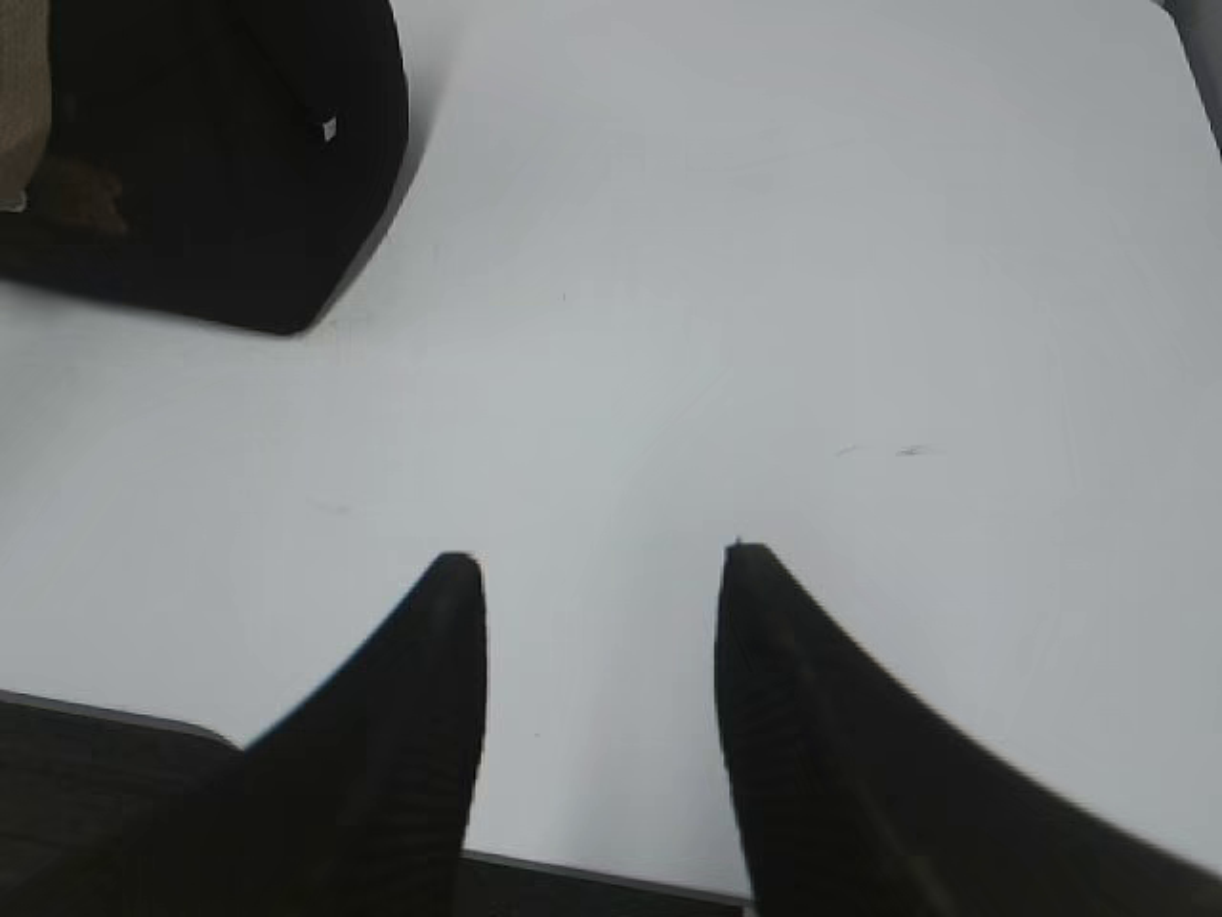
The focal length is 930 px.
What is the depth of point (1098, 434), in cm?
40.9
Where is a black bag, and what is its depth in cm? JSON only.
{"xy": [209, 153], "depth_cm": 36.9}
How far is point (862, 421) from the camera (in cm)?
40.8
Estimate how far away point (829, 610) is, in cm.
35.7
